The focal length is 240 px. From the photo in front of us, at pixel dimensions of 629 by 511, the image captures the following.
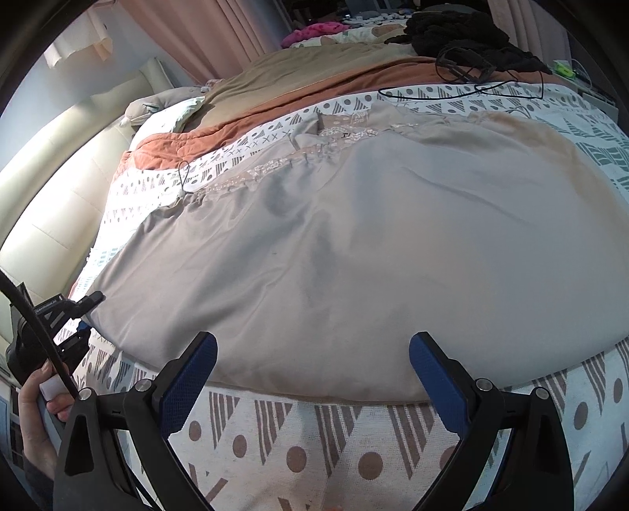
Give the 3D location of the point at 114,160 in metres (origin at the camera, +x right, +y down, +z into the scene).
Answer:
(-0.887, -0.481, 0.756)

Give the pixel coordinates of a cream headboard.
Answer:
[59, 188]

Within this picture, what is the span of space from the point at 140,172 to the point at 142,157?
91mm

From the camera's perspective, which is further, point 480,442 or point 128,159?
point 128,159

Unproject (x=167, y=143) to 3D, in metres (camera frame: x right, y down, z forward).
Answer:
(-0.505, -0.431, 0.670)

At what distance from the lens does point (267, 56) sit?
0.910 metres

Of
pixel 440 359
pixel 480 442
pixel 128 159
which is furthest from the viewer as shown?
pixel 128 159

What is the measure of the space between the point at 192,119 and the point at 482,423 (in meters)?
1.078

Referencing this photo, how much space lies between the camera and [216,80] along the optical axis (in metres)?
1.024

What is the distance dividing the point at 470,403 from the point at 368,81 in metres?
0.658

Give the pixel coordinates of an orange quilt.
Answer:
(244, 117)

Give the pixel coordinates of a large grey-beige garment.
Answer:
[354, 244]

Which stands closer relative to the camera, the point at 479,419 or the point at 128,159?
the point at 479,419

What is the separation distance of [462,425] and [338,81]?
27.92 inches

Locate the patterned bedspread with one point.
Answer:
[314, 444]

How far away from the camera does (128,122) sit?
767 mm

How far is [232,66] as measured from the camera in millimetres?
977

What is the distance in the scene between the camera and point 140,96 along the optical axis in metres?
0.885

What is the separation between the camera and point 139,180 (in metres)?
0.626

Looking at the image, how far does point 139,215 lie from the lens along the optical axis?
0.616m

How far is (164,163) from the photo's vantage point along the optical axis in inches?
25.79
